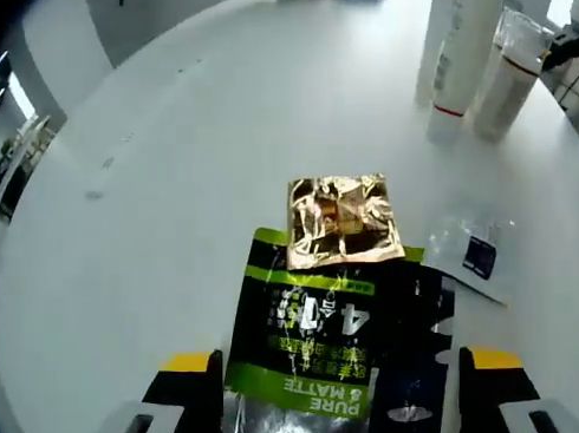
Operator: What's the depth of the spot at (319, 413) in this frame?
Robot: It's roughly 94 millimetres from the lens.
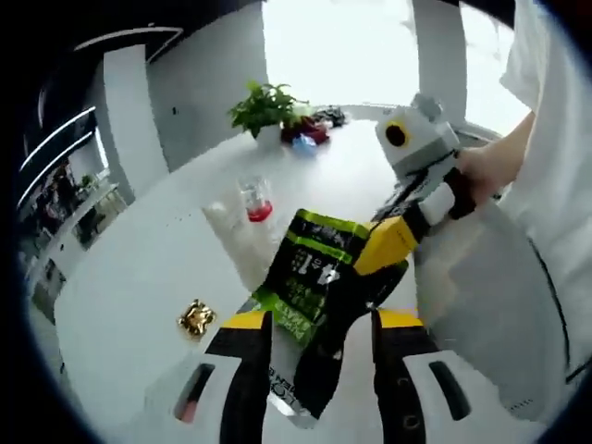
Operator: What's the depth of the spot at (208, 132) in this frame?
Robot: It's roughly 2214 millimetres from the lens.
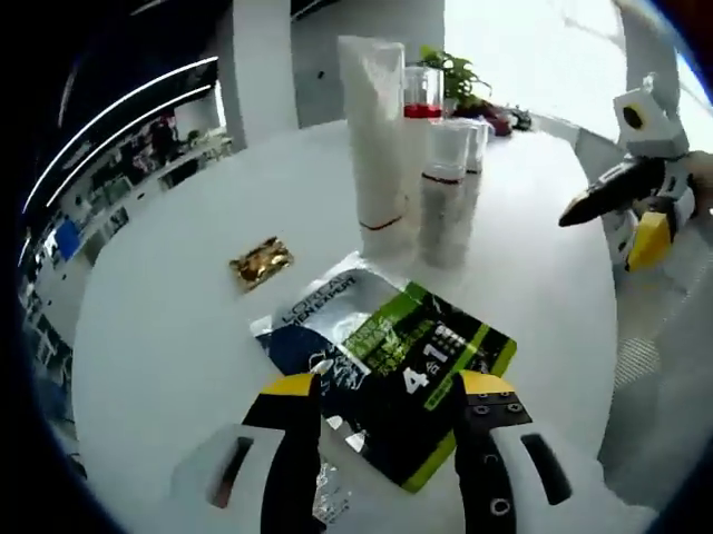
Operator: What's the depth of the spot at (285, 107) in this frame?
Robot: It's roughly 2013 millimetres from the lens.
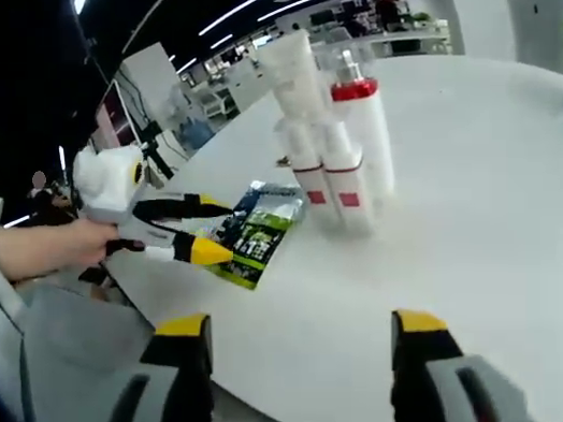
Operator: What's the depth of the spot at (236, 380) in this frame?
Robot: It's roughly 150 millimetres from the lens.
